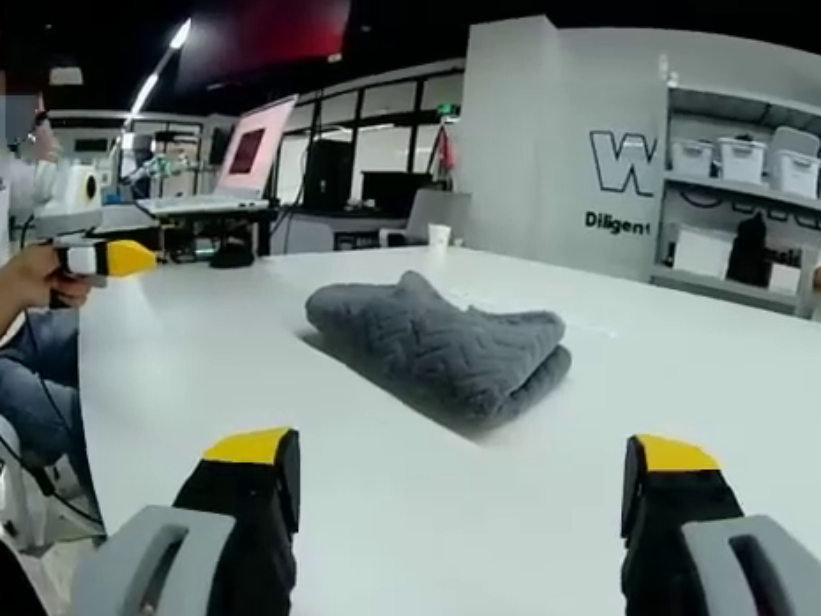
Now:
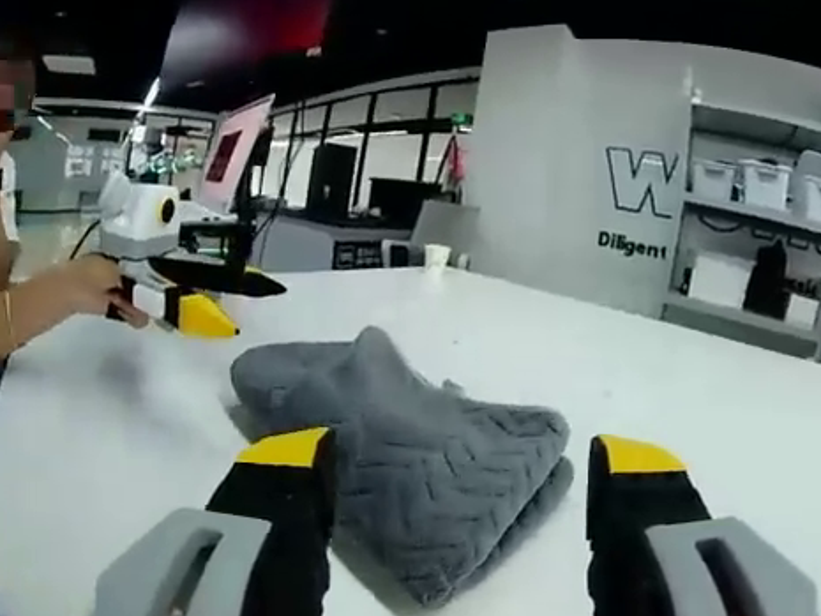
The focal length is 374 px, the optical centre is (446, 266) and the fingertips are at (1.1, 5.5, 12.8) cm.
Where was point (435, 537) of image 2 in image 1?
[487, 368]
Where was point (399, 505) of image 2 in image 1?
[461, 353]
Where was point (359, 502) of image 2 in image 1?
[432, 357]
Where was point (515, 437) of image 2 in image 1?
[526, 325]
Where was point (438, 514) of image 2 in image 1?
[486, 356]
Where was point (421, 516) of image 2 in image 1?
[475, 358]
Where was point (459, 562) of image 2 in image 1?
[504, 382]
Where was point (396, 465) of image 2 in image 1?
[454, 332]
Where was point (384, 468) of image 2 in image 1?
[446, 334]
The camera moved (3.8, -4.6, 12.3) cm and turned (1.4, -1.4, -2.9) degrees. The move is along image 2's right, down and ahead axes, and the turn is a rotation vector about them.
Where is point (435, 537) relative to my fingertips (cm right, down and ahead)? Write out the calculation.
Match in image 1: (487, 368)
Lens distortion: too large to triangulate
Depth ≈ 14.4 cm
Right of the camera ≈ -0.6 cm
Down from the camera ≈ 12.9 cm
From the fingertips = (right, down, depth) − fingertips = (-0.6, 12.9, 14.4) − (1.1, 5.5, 12.8) = (-1.7, 7.4, 1.6) cm
Is that point where the fingertips would close? no
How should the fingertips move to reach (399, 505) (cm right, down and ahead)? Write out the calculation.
Match in image 1: (461, 353)
Lens distortion: too large to triangulate
Depth ≈ 16.0 cm
Right of the camera ≈ -2.4 cm
Down from the camera ≈ 12.1 cm
From the fingertips = (right, down, depth) − fingertips = (-2.4, 12.1, 16.0) − (1.1, 5.5, 12.8) = (-3.5, 6.6, 3.2) cm
Is that point where the fingertips would close? no
